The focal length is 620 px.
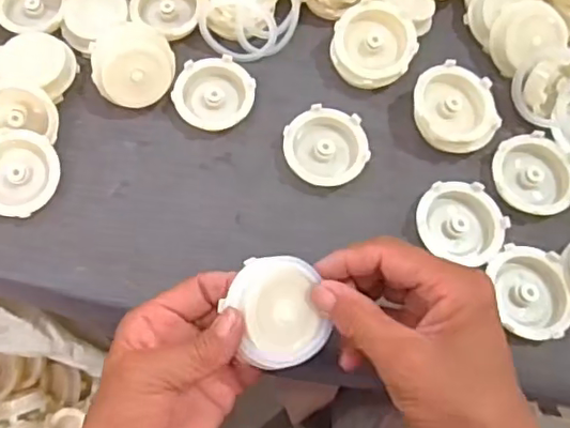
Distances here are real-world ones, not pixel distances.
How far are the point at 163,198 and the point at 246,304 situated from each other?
0.136m

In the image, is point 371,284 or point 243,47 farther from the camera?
point 243,47

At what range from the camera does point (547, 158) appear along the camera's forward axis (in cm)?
46.0

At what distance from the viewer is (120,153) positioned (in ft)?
1.445

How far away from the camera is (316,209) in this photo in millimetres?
442

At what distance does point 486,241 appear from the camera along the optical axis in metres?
0.439

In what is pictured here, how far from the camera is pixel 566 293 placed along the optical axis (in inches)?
16.85

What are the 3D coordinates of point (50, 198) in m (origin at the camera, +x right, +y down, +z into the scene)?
(-0.163, -0.011, 0.419)

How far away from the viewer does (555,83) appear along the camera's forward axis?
45.7cm

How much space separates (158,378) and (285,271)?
0.085m

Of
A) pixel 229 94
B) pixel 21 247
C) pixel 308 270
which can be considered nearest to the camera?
pixel 308 270

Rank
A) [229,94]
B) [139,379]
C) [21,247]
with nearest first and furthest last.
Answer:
[139,379], [21,247], [229,94]

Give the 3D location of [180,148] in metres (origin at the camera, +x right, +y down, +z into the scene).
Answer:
(-0.077, -0.048, 0.443)

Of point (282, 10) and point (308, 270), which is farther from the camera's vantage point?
point (282, 10)

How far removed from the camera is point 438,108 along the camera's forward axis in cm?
45.1

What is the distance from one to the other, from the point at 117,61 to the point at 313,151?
0.153 meters

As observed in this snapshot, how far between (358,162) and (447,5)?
0.547ft

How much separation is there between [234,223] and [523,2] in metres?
0.275

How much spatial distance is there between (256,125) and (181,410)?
20.4 cm

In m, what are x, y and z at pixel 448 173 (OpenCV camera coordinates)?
(0.118, -0.030, 0.459)

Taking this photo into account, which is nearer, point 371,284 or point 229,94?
point 371,284

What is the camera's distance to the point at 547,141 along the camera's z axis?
0.459 meters

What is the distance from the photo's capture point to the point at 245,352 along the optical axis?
13.01 inches
